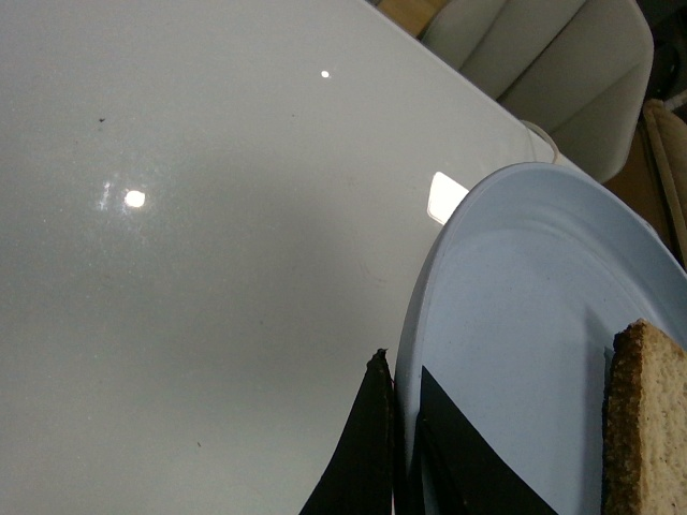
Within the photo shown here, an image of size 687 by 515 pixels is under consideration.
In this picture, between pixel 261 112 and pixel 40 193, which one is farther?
pixel 261 112

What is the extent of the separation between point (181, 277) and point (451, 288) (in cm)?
23.8

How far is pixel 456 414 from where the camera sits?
7.7cm

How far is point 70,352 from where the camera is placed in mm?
264

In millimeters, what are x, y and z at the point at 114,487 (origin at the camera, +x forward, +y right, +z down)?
(253, -137, 134)

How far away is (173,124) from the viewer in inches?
14.14

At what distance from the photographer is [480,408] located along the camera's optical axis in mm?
125

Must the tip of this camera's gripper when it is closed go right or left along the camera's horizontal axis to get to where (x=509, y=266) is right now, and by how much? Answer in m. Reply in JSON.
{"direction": "right", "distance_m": 0.051}

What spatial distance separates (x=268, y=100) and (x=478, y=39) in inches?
18.84

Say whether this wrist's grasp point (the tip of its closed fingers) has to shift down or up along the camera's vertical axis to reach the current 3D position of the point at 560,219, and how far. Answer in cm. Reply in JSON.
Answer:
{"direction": "up", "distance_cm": 3.9}

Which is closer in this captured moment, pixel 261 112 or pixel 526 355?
pixel 526 355

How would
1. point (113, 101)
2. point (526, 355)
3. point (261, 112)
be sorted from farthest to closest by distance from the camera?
point (261, 112) → point (113, 101) → point (526, 355)

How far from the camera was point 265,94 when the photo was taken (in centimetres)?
42.7

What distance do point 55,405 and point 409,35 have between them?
1.996ft

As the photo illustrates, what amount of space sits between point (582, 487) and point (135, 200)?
12.54 inches

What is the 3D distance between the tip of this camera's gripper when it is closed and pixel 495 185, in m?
0.07

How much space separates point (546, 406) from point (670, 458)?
0.05m

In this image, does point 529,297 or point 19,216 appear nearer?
point 529,297

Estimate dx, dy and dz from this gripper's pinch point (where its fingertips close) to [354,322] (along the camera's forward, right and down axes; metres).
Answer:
(0.281, 0.001, 0.031)

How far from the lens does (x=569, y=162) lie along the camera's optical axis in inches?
28.70

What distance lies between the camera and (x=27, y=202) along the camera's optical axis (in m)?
0.28

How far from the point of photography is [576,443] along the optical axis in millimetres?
142

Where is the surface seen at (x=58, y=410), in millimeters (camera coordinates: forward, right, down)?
(252, -169, 87)

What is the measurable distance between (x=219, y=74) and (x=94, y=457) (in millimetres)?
334

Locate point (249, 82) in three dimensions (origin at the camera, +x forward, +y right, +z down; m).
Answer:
(0.422, -0.093, -0.179)

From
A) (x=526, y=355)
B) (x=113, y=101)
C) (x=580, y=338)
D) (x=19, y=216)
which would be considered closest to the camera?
(x=526, y=355)

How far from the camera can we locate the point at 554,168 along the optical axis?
155 millimetres
